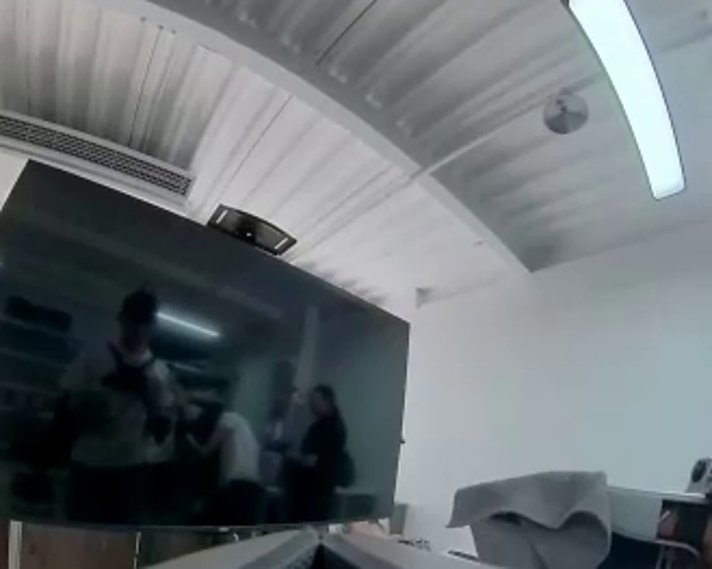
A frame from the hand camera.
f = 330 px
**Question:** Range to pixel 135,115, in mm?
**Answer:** roughly 1757 mm

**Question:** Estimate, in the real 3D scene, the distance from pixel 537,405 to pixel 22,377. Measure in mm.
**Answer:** roughly 2863 mm

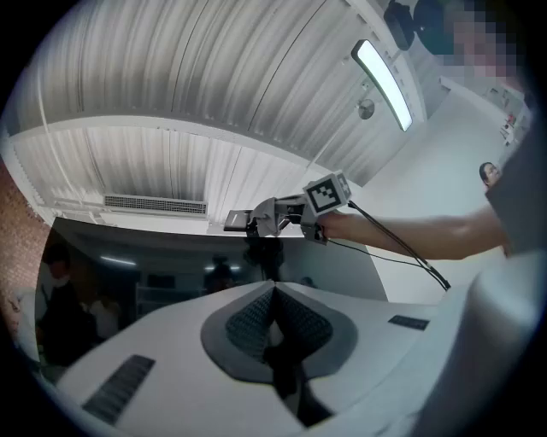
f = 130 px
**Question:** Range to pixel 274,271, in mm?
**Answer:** roughly 336 mm

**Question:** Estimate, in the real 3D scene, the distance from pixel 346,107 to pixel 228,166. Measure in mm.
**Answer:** roughly 1592 mm

